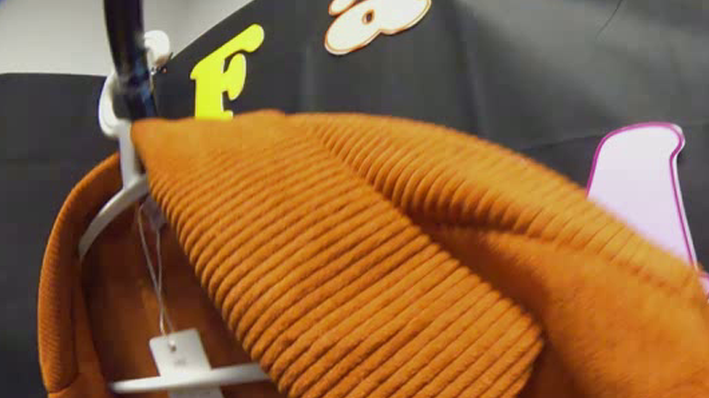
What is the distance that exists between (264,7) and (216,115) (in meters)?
0.352

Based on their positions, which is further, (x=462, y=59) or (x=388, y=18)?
(x=388, y=18)

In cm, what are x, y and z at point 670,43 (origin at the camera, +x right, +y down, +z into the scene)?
(43.7, -31.1, 49.0)

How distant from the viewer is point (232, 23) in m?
1.117

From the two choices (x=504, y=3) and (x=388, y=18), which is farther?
(x=388, y=18)

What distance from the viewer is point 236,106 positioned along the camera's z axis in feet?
3.295

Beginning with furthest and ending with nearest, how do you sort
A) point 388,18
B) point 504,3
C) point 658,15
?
point 388,18
point 504,3
point 658,15

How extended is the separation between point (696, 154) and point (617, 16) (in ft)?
0.989

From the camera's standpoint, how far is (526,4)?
64.6 cm

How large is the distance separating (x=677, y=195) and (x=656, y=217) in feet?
0.154

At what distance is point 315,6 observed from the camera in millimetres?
939

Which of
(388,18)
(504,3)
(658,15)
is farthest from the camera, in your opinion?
(388,18)

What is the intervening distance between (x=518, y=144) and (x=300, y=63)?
547mm

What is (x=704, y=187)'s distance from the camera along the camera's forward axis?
16.90 inches

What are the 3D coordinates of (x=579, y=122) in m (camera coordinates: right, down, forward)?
(0.315, -0.142, 0.558)

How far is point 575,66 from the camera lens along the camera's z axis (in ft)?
1.890

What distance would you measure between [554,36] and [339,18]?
1.571 feet

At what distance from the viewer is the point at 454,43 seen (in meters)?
0.711

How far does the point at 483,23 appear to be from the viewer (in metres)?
0.685

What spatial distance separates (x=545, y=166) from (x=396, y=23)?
45.8cm

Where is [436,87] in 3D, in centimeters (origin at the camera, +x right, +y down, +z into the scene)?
(12.6, -22.1, 71.4)

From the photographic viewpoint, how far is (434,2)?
755 millimetres
